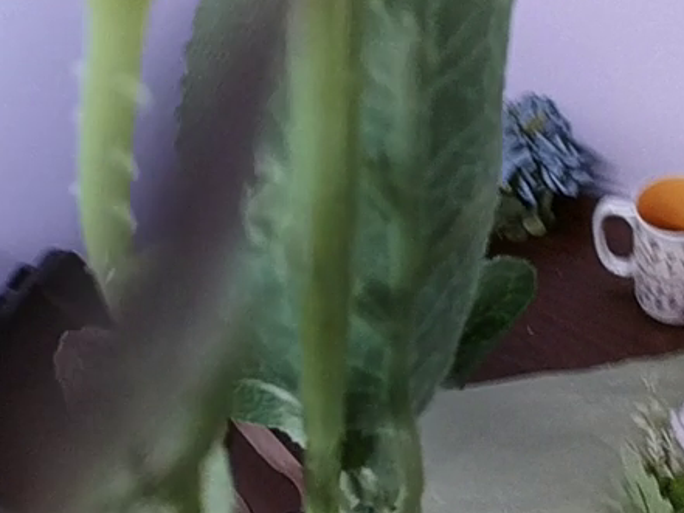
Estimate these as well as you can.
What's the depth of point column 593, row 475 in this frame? 0.374 metres
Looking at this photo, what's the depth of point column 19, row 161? 0.574 metres
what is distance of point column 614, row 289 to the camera 0.503 metres
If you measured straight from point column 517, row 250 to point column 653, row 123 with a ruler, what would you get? 0.221 metres
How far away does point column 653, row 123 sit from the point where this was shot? 0.504 metres
